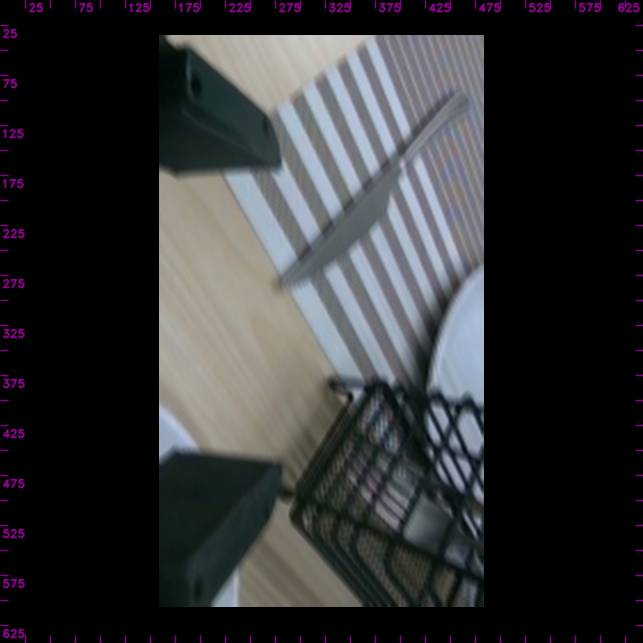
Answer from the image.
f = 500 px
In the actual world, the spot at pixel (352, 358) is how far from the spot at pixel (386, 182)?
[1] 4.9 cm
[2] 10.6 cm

2

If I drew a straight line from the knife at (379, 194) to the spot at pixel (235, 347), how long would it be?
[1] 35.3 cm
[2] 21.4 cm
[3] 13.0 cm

3

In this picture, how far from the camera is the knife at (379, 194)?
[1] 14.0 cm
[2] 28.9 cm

2

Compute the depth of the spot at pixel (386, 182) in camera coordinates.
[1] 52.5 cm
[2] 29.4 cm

2

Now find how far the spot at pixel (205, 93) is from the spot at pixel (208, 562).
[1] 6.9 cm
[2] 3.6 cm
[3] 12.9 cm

1

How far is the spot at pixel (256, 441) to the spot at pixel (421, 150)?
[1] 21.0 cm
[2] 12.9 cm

1

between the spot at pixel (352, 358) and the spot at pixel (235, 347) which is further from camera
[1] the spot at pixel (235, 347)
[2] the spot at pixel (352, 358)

2

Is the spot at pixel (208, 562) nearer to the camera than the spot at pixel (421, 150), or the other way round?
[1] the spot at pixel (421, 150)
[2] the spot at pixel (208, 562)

2

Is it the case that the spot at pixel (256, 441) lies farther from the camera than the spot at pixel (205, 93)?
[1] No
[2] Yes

2

